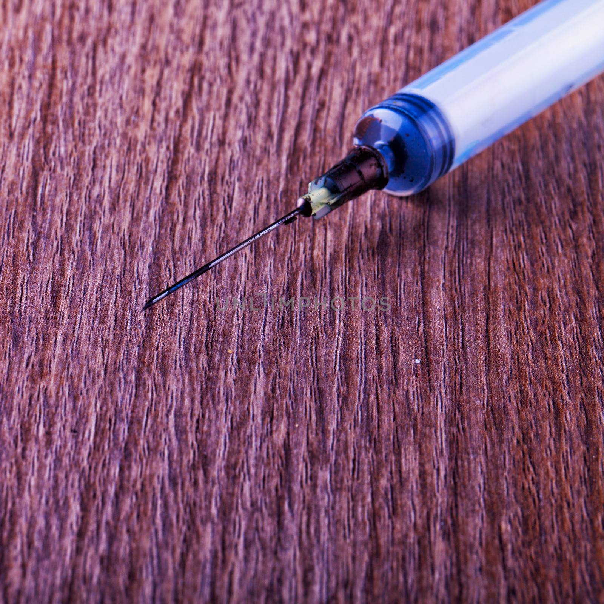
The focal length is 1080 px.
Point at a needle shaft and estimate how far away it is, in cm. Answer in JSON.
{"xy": [225, 255], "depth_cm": 16.8}
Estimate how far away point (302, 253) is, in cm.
18.2
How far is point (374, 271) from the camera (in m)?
0.18
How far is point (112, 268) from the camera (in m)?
0.18
